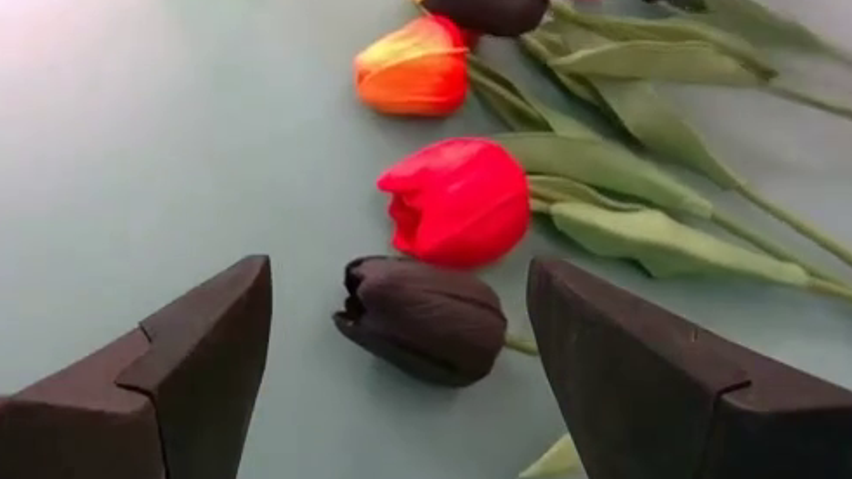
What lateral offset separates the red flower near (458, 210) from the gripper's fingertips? Close to 1 inch to the right.
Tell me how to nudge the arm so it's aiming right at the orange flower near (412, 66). The offset is 0 inches to the right and 1 inch up.
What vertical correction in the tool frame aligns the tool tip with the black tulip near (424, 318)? Looks like 1 inch down.
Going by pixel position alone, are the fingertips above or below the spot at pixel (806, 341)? The fingertips appear above the spot at pixel (806, 341) in the picture.
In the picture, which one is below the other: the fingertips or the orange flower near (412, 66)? In the picture, the fingertips are below the orange flower near (412, 66).
